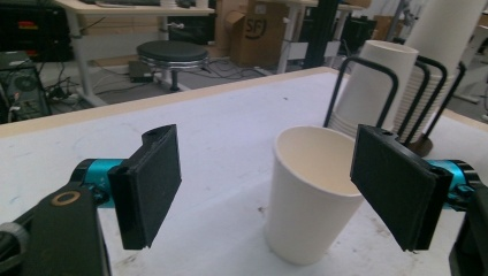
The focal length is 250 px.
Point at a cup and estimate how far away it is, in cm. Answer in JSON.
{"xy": [313, 196], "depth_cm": 14.6}
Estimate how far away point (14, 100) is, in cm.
121.0
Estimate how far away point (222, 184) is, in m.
0.264
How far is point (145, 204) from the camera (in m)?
0.074
